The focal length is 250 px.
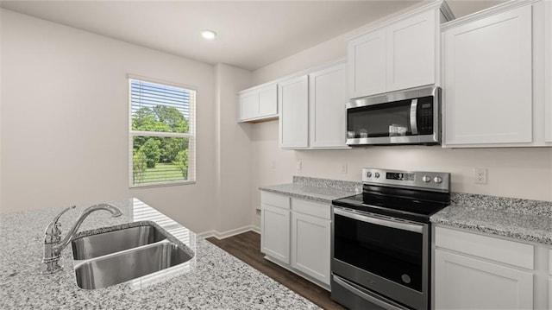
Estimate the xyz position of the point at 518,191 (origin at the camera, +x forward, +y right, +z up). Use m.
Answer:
(1.84, 1.78, -0.27)

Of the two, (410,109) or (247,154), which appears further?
(247,154)

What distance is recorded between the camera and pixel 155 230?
150 cm

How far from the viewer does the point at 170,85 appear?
361 cm

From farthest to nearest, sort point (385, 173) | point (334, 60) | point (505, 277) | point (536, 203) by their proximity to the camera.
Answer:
point (334, 60) > point (385, 173) > point (536, 203) > point (505, 277)

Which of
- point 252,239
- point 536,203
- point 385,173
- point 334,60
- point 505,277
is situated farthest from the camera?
point 252,239

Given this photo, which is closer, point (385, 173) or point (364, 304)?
point (364, 304)

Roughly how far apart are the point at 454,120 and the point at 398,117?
1.28 feet

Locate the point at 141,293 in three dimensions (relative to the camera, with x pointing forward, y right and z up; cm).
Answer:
(78, -42, -43)

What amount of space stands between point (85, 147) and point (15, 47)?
1138mm

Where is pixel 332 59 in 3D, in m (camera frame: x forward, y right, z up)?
(3.13, 0.70, 1.19)

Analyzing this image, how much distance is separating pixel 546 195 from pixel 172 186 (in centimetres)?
389

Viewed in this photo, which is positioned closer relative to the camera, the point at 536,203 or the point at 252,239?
the point at 536,203

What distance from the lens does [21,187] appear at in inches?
101

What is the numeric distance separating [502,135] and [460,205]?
66 centimetres

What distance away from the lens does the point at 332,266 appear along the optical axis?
7.39 ft

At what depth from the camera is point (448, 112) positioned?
189 cm

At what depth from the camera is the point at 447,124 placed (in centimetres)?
189

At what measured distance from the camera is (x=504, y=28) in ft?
5.44

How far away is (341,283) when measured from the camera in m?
2.17

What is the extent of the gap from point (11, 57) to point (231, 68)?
8.27 ft

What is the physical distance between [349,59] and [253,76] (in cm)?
227

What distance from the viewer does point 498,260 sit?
1465 millimetres
